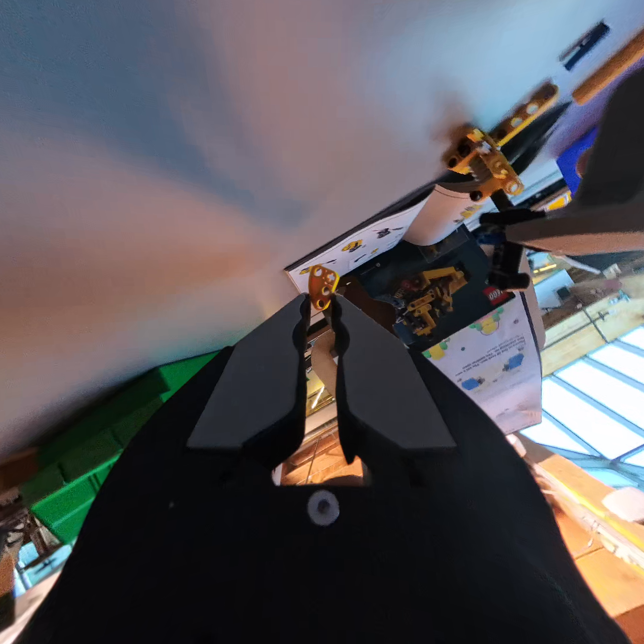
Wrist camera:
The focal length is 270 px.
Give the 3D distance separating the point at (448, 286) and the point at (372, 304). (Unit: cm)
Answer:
Somewhere around 8.7cm.
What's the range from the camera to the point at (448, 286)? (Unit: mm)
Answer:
I'd estimate 309mm.
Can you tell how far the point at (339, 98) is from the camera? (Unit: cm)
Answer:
That's 7.7cm.
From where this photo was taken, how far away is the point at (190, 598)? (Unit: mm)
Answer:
Estimated at 40mm.
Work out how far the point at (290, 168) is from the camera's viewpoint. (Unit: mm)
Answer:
About 94mm.
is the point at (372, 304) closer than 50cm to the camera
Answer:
yep
